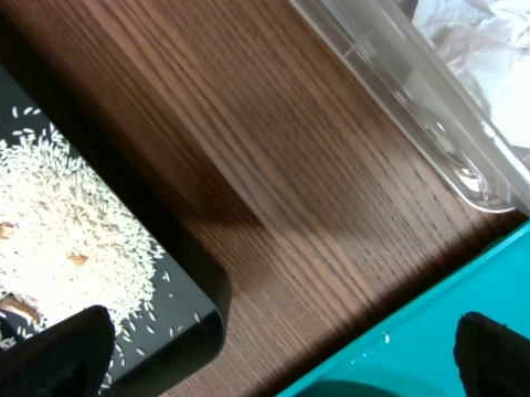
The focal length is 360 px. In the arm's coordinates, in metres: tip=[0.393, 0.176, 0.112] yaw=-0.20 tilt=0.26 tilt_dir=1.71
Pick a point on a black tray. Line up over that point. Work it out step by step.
Black tray: at (134, 376)
Going straight down, the gripper lands at: (303, 216)
Gap right in the image ≈ -0.113 m
Gap up in the image ≈ -0.117 m
Image right, in the arm's axes = (cos(yaw), sin(yaw)) = (cos(-0.20), sin(-0.20)) = (0.980, -0.199)
Image up, in the arm's axes = (-sin(yaw), cos(yaw)) = (0.199, 0.980)
Move = gap right · image right + gap up · image up = -0.113 · (0.980, -0.199) + (-0.117) · (0.199, 0.980) = (-0.134, -0.092) m
New position = tip + move = (0.393, 0.176) + (-0.134, -0.092) = (0.259, 0.084) m
Length of the move = √((-0.134)² + (-0.092)²) = 0.163 m
Lined up before the move (within 0.02 m)? 0.163 ≥ 0.02, so no
